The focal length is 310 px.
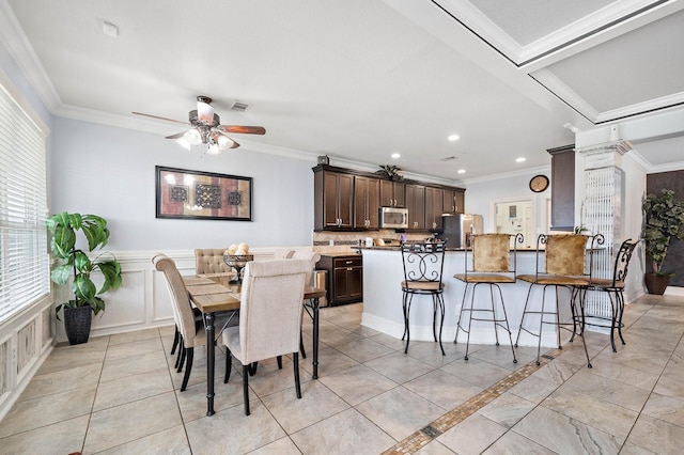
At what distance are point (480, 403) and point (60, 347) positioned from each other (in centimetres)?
406

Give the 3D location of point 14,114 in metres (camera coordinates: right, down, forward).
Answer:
(-2.54, -0.87, 2.40)

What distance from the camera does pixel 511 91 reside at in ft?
10.0

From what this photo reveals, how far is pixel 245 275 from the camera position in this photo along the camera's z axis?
196cm

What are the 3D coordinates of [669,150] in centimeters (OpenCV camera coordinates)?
(530, -125, 501)

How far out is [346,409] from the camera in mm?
2068

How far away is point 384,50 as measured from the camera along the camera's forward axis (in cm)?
240

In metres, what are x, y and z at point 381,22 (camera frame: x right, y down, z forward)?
(0.26, -1.38, 2.09)

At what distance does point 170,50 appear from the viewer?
2.41 metres

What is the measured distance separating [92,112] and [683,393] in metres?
6.13

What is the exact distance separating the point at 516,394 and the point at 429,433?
33.8 inches

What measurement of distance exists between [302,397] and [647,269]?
7438 millimetres

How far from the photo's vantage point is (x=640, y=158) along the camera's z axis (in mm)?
5449

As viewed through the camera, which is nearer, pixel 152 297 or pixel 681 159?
pixel 152 297

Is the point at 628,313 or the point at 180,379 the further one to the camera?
the point at 628,313

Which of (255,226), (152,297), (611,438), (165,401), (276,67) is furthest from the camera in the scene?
(255,226)

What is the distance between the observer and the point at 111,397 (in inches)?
88.9

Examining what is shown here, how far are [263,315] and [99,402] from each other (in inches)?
54.1

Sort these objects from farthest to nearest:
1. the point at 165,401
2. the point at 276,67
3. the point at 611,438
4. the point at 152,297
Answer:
the point at 152,297, the point at 276,67, the point at 165,401, the point at 611,438

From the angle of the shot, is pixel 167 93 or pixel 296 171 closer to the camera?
pixel 167 93

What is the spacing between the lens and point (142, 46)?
2355 mm

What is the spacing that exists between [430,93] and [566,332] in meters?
3.00

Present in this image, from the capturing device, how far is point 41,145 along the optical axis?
10.1 feet
